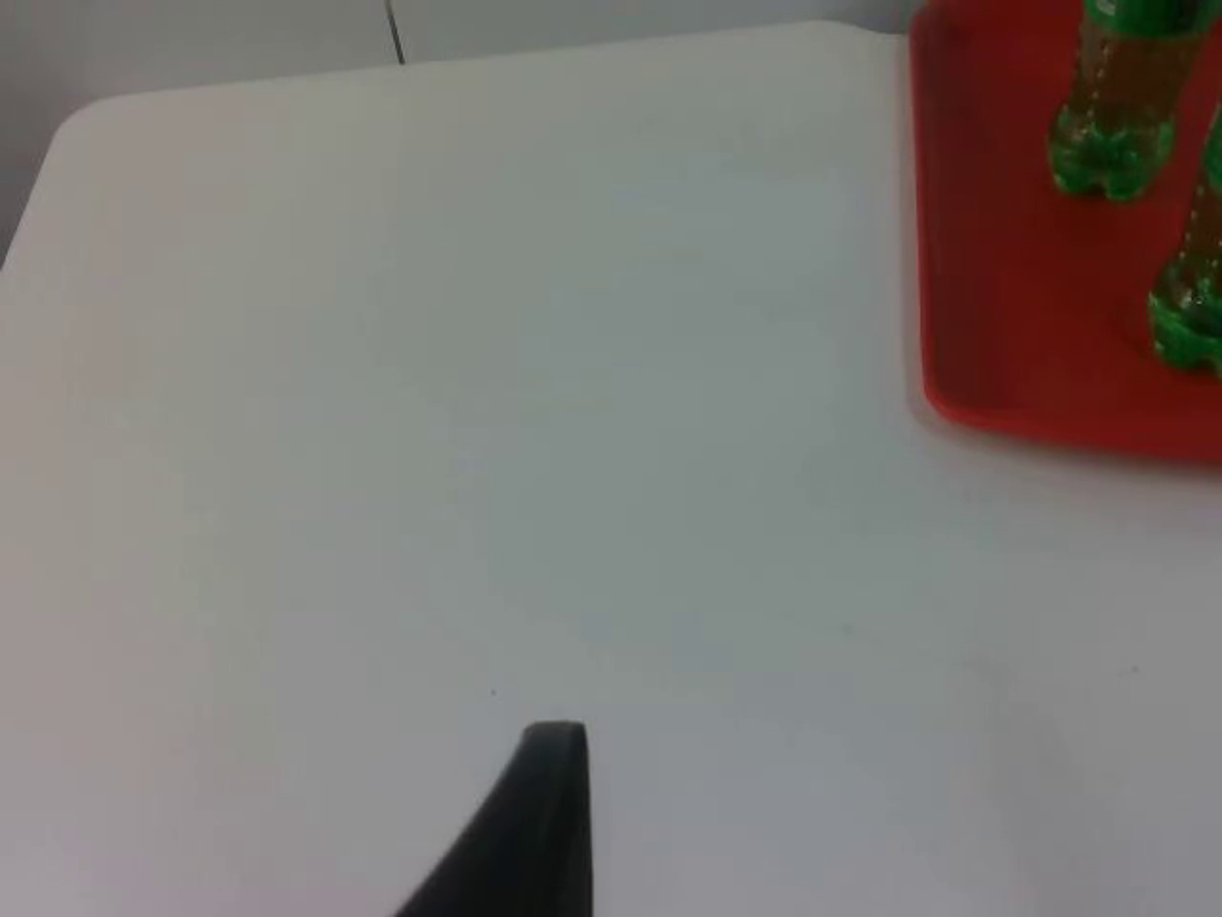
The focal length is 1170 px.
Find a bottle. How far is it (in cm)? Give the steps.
Position in the image: (1114, 128)
Edge pixels: (1074, 78), (1173, 105)
Apparent size = √((1173 - 1074)² + (105 - 78)²) = 103 px
True size ≈ 4.8 cm
Distance from the camera = focal length × true size / apparent size = 1170 × 4.8 / 103 = 54.5 cm
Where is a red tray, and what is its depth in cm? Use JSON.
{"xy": [1037, 276], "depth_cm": 57.4}
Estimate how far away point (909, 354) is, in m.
0.550
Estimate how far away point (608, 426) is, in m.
0.534
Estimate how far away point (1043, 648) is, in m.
0.447
